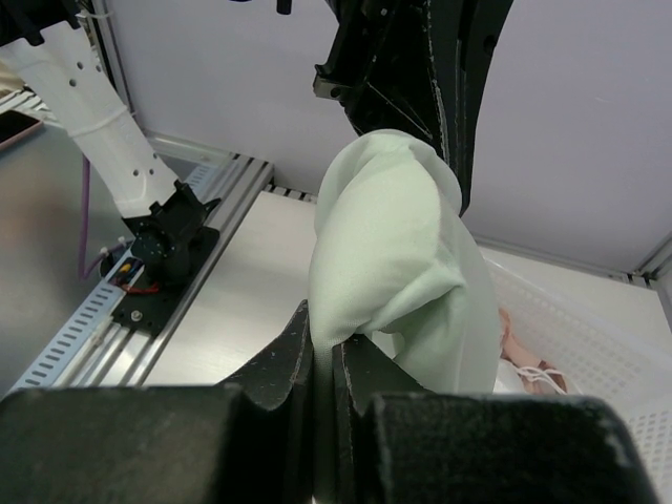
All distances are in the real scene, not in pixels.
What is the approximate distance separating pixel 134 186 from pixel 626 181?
71.2 cm

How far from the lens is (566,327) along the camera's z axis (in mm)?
517

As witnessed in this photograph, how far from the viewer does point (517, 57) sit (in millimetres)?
564

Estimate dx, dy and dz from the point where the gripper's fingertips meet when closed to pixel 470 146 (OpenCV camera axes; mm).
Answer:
(66, -70, 39)

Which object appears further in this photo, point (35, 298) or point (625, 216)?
point (625, 216)

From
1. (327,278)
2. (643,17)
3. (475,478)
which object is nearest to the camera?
(475,478)

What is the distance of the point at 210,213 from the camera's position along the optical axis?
69.0 cm

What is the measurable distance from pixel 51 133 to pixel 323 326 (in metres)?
0.92

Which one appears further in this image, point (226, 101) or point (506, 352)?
point (226, 101)

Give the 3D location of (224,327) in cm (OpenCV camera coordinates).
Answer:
(-15.0, 9.6, 55.4)

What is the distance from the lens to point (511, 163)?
2.218ft

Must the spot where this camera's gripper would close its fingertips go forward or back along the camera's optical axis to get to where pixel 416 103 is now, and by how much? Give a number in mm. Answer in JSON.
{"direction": "forward", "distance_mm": 44}

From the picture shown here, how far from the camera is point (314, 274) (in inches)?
4.45

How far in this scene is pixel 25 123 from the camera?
791mm

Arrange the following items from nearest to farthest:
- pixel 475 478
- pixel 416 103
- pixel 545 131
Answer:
pixel 475 478, pixel 416 103, pixel 545 131

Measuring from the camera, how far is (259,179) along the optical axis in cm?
76.9

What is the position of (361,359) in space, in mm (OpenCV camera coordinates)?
(6, 24, 93)

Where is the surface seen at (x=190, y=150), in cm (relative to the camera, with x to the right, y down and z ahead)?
(-28.3, -20.4, 79.9)

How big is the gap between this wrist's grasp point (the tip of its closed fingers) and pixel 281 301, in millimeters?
450

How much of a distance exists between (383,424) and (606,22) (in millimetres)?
660

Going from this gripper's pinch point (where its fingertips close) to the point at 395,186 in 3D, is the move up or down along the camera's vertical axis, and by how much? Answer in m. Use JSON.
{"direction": "up", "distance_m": 0.040}

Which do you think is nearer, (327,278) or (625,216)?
(327,278)

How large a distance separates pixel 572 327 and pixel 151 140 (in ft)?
2.60

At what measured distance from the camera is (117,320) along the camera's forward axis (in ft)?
1.75

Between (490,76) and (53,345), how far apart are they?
0.69 m

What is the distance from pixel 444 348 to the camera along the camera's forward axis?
0.376ft

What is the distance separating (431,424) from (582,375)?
60.2cm
